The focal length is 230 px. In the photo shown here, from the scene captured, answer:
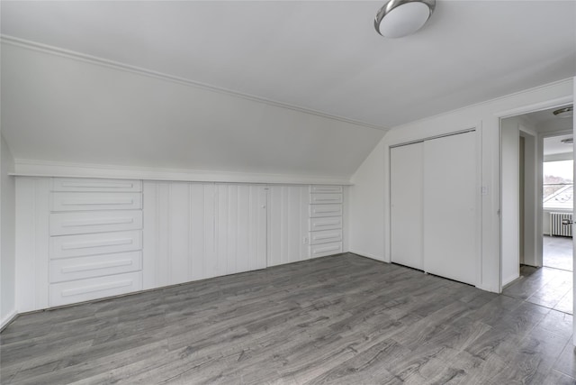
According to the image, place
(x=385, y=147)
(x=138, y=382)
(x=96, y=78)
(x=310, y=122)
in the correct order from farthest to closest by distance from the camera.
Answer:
(x=385, y=147)
(x=310, y=122)
(x=96, y=78)
(x=138, y=382)

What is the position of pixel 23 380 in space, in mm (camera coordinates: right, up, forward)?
(-1733, -1234, 1507)

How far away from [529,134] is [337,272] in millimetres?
3802

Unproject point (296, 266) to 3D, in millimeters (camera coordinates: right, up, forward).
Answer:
(146, -1259, 3918)

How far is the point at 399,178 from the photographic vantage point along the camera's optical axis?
13.0 feet

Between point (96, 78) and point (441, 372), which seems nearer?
point (441, 372)

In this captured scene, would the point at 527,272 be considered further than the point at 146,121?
Yes

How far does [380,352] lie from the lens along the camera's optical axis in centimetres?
176

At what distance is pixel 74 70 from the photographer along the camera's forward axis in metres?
1.98

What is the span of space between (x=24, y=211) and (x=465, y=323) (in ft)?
14.8

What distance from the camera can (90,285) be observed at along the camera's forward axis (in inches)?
104

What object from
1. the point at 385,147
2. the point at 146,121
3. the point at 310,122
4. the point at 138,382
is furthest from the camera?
the point at 385,147

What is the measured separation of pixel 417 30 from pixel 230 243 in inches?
128

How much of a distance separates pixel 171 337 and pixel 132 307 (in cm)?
88

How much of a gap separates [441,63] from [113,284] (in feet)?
13.7

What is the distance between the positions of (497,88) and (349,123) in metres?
1.72

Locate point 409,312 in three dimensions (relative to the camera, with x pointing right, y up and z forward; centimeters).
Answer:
(124, -122, 235)

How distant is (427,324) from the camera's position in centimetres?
214

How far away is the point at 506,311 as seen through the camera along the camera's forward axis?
2379 millimetres

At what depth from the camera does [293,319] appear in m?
2.23

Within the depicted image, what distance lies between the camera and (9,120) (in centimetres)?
210

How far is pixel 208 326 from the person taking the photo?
212 centimetres

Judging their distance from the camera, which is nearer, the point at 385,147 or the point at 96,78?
the point at 96,78
